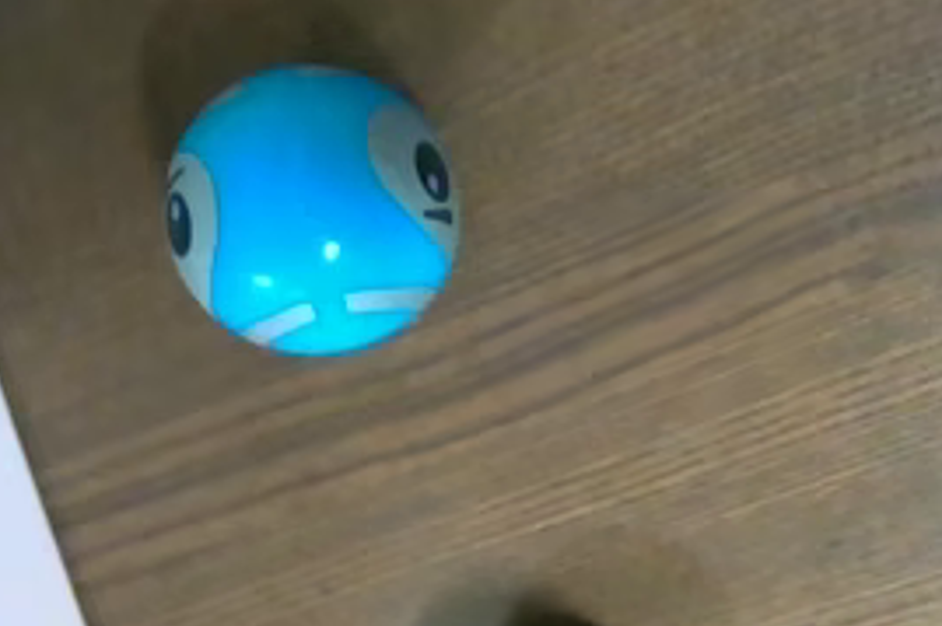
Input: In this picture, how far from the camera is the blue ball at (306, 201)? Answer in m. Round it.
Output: around 0.22 m
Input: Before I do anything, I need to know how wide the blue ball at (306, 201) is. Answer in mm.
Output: around 58 mm
